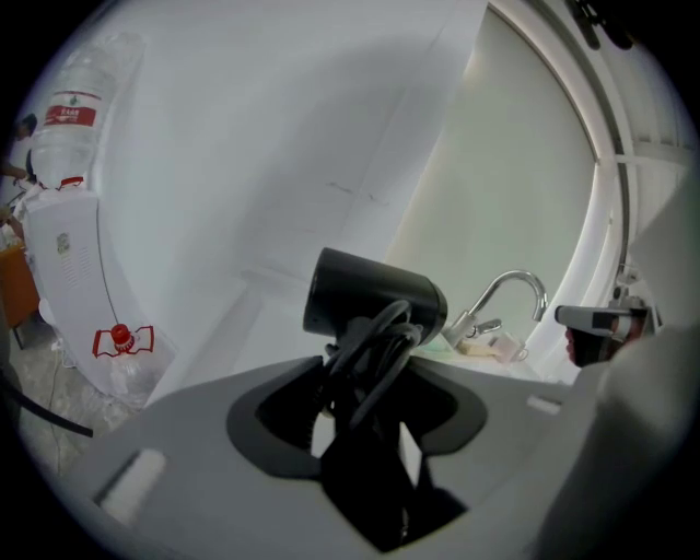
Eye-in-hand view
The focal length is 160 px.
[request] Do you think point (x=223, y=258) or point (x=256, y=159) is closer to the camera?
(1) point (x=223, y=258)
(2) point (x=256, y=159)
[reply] 2
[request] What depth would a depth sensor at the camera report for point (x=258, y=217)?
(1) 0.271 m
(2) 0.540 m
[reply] 1
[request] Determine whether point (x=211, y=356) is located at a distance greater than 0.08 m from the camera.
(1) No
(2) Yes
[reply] 2
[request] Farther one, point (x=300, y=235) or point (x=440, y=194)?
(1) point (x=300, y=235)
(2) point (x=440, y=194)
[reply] 2
